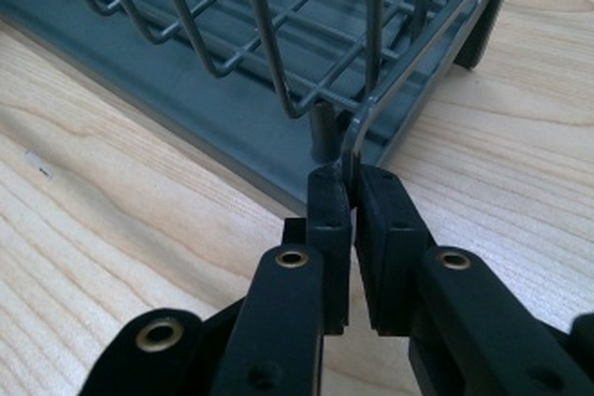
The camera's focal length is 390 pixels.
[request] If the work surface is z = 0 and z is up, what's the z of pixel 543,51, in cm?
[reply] 0.0 centimeters.
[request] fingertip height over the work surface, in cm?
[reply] 2.0 centimeters.
